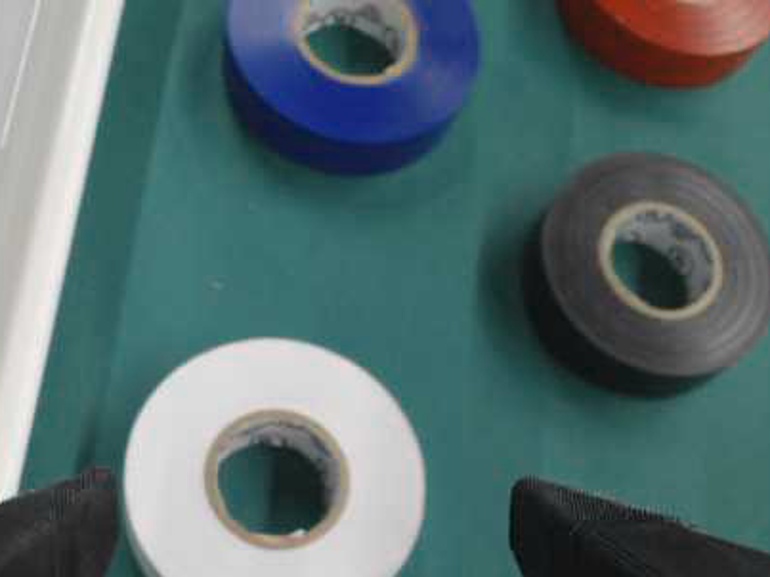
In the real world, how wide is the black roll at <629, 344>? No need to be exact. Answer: 67 mm
